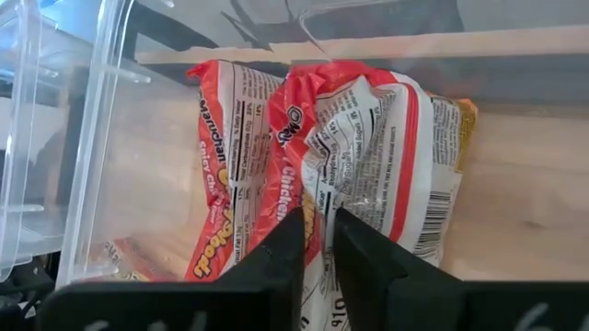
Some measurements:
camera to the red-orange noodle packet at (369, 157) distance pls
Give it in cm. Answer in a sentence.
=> From the viewpoint of this photo, the red-orange noodle packet at (369, 157) is 10.7 cm away.
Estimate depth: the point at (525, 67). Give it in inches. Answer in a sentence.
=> The camera sees the point at (525, 67) at a depth of 6.5 in.
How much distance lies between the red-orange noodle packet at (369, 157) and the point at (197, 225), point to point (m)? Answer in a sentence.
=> The straight-line distance between the red-orange noodle packet at (369, 157) and the point at (197, 225) is 0.249 m.
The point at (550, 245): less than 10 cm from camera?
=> No
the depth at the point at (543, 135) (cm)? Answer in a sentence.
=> The point at (543, 135) appears at a camera distance of 16.2 cm.
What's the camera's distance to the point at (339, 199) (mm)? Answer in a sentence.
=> The camera sees the point at (339, 199) at a depth of 102 mm.
